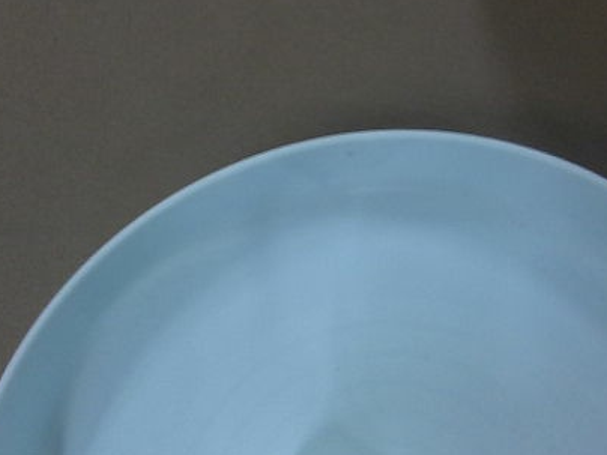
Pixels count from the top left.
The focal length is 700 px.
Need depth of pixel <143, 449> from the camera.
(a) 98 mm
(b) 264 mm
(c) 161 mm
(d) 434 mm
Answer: c
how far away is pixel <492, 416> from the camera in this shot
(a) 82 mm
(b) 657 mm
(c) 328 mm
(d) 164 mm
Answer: d
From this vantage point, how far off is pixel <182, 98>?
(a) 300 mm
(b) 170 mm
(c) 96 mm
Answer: b
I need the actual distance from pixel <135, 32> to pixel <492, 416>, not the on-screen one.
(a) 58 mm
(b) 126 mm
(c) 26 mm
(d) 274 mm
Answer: b
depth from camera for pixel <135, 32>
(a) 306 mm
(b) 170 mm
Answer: b
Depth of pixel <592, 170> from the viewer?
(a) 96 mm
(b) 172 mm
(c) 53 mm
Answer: b
